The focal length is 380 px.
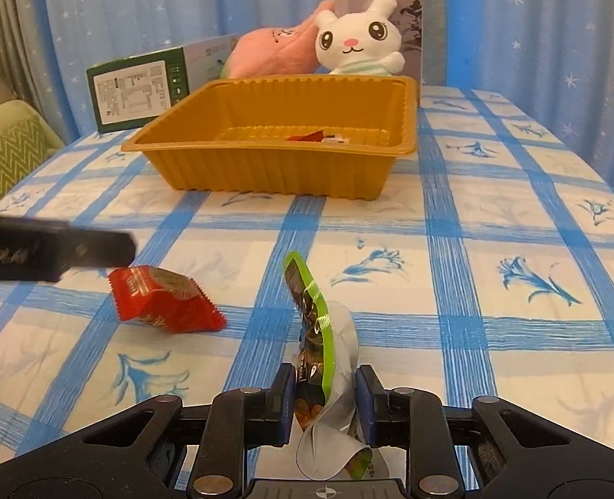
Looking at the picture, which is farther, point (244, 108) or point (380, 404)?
point (244, 108)

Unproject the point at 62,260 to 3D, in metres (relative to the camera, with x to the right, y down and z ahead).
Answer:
(-0.098, 0.002, 0.131)

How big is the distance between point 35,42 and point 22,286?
4.405ft

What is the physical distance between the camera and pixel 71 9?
3.097 ft

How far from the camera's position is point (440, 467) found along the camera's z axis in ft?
0.191

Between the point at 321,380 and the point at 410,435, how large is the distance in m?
0.058

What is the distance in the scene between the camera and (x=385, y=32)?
0.460m

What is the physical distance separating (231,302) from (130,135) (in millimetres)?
468

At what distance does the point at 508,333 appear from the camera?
0.204 meters

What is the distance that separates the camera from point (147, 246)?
310mm

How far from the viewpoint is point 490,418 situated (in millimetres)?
73

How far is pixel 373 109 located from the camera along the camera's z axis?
0.443 m

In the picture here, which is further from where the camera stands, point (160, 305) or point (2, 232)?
point (160, 305)

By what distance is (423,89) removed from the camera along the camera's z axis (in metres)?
0.678

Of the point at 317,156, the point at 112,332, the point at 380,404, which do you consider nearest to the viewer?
the point at 380,404

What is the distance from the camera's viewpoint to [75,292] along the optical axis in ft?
0.880

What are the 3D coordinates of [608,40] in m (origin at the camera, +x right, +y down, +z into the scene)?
(0.574, -0.428, 0.494)

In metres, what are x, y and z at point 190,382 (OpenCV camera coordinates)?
(-0.065, 0.072, 0.197)

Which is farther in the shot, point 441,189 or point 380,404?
point 441,189

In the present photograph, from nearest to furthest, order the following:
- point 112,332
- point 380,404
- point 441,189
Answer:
point 380,404 < point 112,332 < point 441,189

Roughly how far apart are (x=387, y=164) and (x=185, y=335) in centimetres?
19.9

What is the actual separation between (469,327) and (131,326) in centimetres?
21.6

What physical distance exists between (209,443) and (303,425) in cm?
6.4
